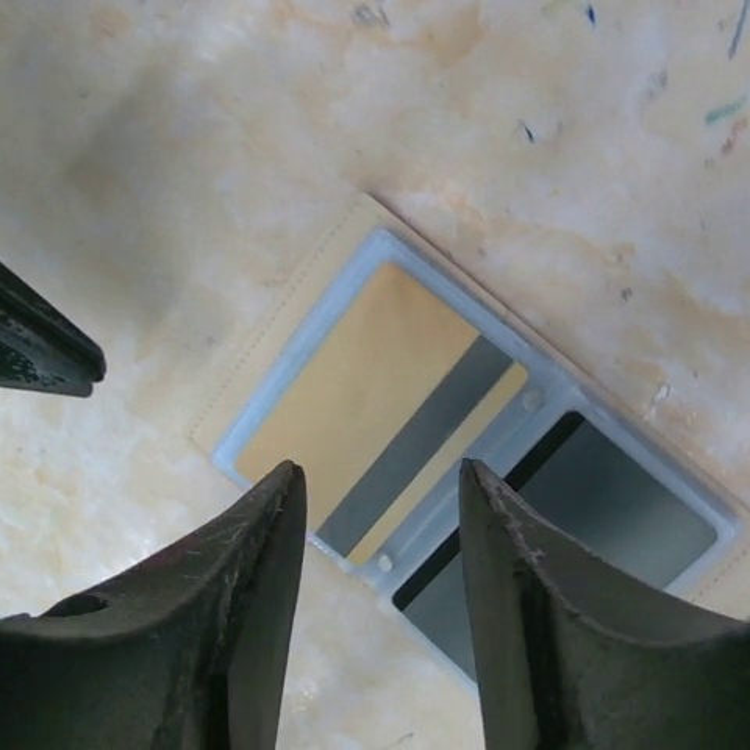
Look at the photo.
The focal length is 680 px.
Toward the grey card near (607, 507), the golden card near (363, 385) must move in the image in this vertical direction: down.
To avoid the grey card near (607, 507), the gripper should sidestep left.
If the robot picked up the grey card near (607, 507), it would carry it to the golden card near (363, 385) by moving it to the left in the frame.
